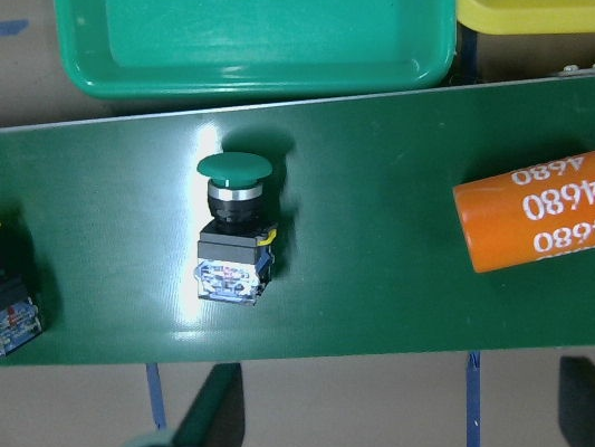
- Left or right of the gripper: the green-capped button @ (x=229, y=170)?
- left
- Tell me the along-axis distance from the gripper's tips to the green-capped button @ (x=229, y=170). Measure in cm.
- about 10.8 cm
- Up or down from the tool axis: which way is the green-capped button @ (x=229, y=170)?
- up
